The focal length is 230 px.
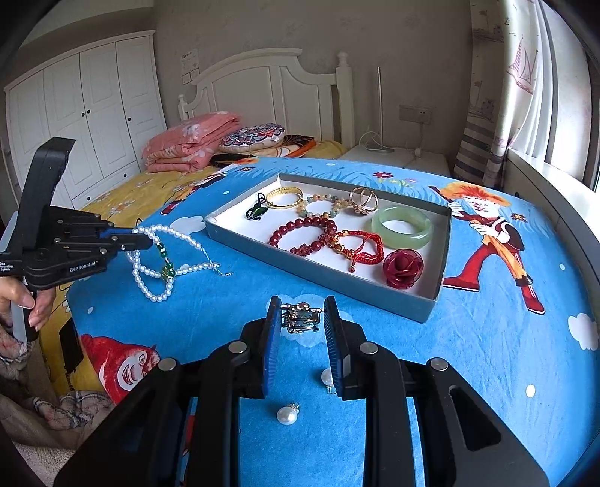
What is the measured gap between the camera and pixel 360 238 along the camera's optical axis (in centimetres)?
27.4

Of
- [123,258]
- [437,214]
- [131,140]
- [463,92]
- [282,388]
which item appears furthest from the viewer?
[131,140]

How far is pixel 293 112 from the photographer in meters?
1.270

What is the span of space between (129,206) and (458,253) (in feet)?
4.427

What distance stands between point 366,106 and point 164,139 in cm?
131.7

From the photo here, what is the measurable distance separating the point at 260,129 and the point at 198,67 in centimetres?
111.4

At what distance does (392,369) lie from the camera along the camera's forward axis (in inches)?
2.61

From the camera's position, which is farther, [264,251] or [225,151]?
[225,151]

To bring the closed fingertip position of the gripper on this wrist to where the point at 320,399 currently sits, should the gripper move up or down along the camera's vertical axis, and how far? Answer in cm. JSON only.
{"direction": "down", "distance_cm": 7.2}

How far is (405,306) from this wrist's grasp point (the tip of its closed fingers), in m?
0.096

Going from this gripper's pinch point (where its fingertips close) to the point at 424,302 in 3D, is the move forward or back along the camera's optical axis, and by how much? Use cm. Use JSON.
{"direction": "forward", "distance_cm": 3.0}

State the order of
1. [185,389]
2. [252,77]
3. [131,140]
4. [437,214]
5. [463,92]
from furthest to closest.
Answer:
1. [131,140]
2. [252,77]
3. [463,92]
4. [437,214]
5. [185,389]

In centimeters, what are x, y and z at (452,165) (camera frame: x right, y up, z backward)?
(77.6, 42.8, -95.8)

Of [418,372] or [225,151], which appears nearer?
[418,372]

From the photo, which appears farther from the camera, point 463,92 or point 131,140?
point 131,140

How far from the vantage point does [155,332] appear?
0.193 m

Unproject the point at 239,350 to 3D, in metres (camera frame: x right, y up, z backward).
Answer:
(-0.023, -0.037, -0.075)

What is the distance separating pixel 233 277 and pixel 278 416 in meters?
0.160

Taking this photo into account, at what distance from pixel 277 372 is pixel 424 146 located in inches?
51.25

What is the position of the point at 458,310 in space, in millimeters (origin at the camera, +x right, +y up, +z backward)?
(146, -59, -175)

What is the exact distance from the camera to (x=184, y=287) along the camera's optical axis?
24.2 centimetres

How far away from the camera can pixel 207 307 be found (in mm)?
216

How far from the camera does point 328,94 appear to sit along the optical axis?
3.626 feet

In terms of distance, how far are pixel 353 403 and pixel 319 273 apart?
11.9 cm

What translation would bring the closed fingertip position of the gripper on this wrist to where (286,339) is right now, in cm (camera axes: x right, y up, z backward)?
(-1.4, -4.0, -5.3)

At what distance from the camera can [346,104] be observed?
1.092 metres

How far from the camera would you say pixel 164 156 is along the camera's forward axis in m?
1.273
